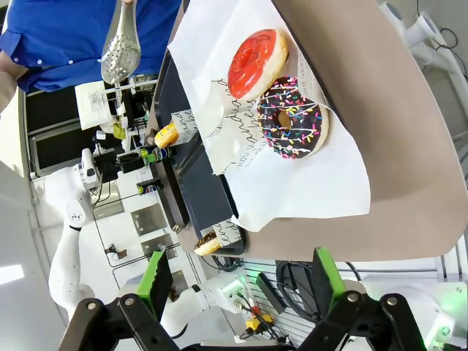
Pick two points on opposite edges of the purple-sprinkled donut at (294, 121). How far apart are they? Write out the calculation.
Real size ≈ 8.6 cm
Edge pixels: (265, 91), (315, 151)
Size in the image = √((315 − 265)² + (151 − 91)²) = 78 px
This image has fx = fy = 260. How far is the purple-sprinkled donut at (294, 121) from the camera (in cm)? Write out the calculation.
Distance from the camera = focal length × real size ÷ size in the image = 260 × 8.6 ÷ 78 = 28.7 cm
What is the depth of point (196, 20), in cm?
41.1
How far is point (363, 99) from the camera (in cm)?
23.5
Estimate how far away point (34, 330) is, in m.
1.698
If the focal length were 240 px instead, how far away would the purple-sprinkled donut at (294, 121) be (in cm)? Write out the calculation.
Distance from the camera = focal length × real size ÷ size in the image = 240 × 8.6 ÷ 78 = 26.5 cm
